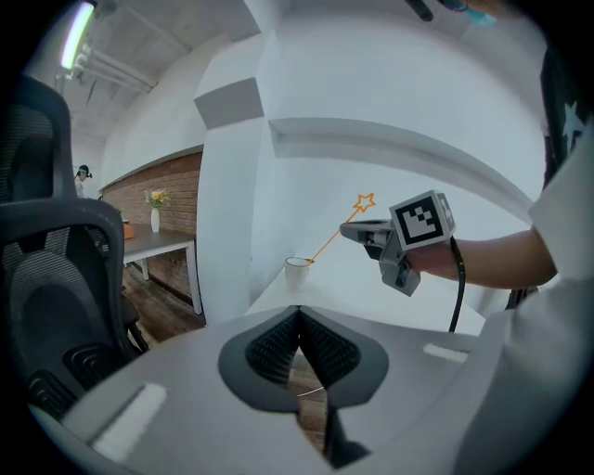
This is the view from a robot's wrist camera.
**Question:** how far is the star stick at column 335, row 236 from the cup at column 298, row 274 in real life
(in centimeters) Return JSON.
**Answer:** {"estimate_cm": 42.2}

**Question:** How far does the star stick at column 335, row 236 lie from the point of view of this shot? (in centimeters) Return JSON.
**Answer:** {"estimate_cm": 75.3}

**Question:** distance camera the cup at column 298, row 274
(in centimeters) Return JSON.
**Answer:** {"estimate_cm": 40.4}

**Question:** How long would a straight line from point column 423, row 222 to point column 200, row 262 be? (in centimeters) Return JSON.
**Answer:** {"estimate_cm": 101.3}

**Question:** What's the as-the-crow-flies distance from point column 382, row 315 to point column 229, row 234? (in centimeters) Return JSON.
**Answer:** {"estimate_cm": 72.7}

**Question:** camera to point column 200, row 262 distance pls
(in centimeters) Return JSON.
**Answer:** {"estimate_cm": 77.1}

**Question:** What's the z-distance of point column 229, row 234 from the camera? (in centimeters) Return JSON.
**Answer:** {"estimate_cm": 68.6}

